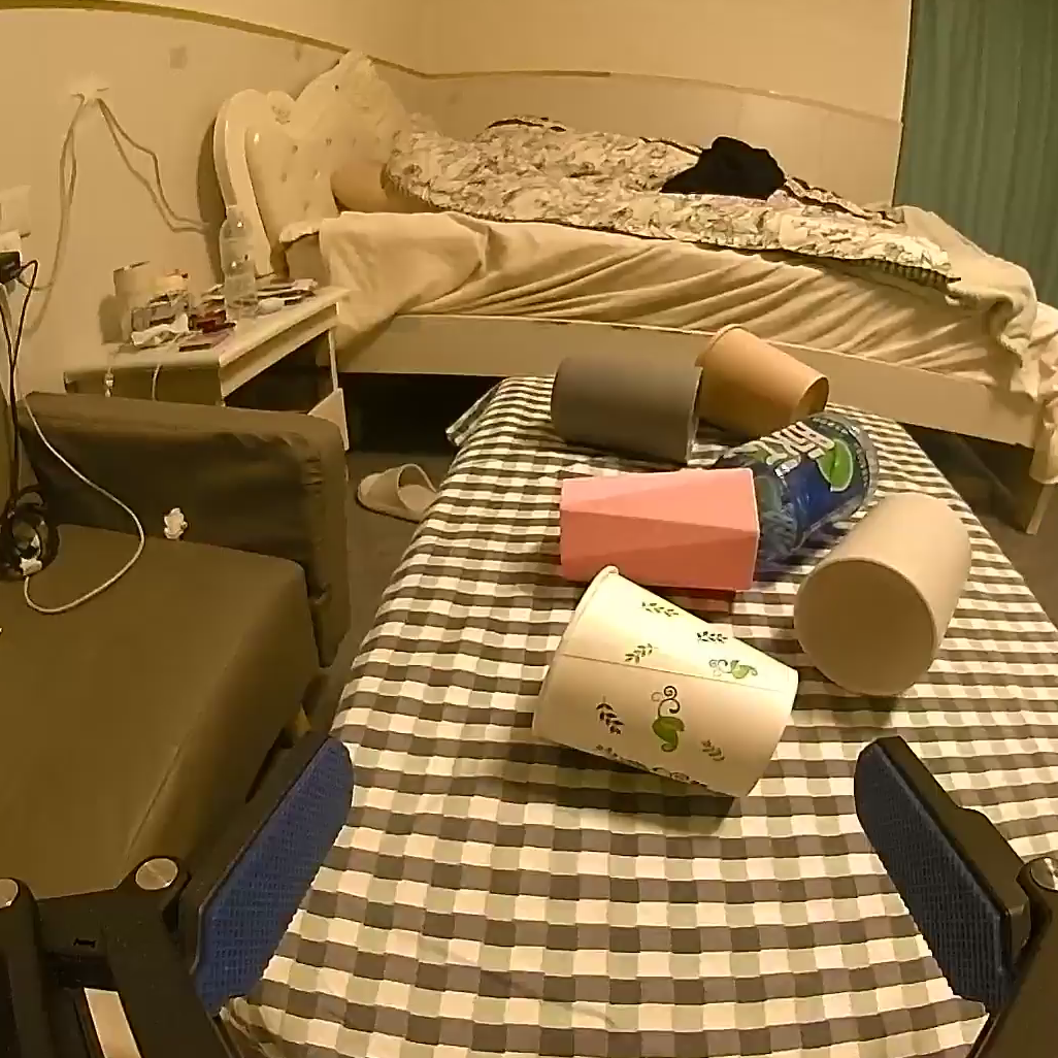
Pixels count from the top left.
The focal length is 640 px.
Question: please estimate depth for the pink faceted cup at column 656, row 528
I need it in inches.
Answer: 11.8 in

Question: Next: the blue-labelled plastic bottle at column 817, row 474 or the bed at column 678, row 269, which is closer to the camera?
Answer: The blue-labelled plastic bottle

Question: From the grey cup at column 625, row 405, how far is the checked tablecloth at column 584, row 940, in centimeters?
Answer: 33.5 cm

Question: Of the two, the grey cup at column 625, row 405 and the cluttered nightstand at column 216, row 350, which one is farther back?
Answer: The cluttered nightstand

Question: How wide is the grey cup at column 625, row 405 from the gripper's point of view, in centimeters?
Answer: 6.8 cm

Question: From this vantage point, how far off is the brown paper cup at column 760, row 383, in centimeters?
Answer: 44.8 cm

